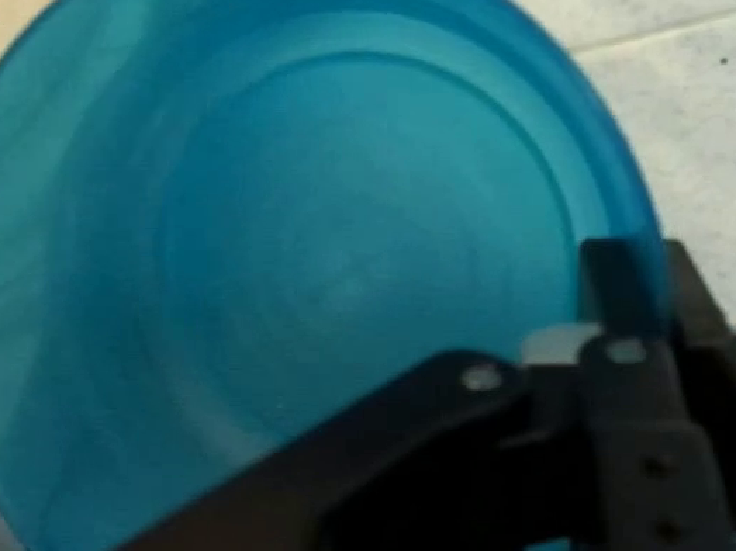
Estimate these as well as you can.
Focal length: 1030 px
Input: Can you tell me whether the point at (628, 522) or the point at (203, 359) is closer to the camera? Format: JSON
Output: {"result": "point at (628, 522)"}
Input: How far away from the viewer does the point at (646, 132) sit, in centimeters? Format: JSON
Output: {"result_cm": 22.5}
Input: what is distance of the point at (328, 397) to the camera
Answer in centimeters. Format: JSON
Output: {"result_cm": 19.4}
